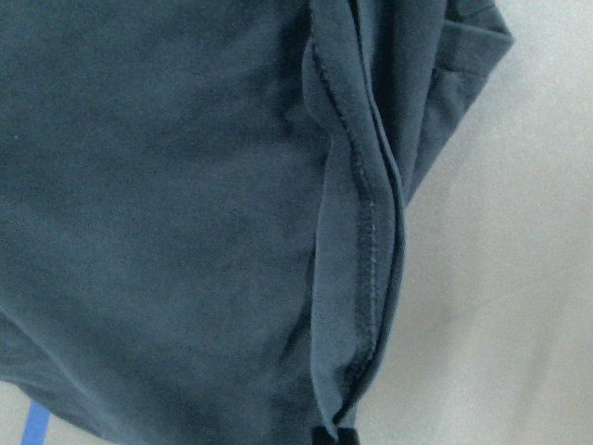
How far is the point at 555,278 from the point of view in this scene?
0.17m

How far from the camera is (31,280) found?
0.17 meters

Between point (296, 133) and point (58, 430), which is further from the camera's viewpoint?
point (58, 430)

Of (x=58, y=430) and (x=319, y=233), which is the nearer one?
(x=319, y=233)

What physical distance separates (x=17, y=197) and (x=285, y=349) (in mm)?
124

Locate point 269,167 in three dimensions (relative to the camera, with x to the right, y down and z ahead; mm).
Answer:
(-11, -21, 170)

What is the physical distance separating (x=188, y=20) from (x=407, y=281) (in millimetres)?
134

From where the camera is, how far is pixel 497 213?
172mm

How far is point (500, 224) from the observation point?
0.17m

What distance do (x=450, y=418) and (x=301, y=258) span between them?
9.2 cm

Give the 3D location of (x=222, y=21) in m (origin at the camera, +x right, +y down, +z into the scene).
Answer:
(-0.029, -0.077, 0.166)

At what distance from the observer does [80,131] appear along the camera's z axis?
17.2 cm

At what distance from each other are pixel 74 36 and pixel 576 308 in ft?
0.75

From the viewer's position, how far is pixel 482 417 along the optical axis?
177 mm

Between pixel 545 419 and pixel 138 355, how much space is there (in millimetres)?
168

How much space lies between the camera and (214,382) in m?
0.17

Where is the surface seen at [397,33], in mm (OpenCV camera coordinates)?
(36, -68, 155)

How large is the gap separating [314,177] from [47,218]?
0.355 ft

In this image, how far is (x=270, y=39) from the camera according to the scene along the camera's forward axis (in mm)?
166

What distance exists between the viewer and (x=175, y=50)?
16.7cm
